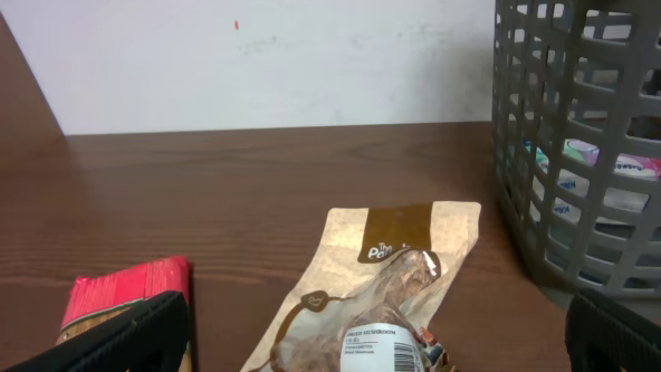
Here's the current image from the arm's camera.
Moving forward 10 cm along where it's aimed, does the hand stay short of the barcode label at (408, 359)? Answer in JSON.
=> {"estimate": false}
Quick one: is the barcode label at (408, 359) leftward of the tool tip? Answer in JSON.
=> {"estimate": false}
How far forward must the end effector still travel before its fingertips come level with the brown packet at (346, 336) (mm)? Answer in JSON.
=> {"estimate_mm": 89}
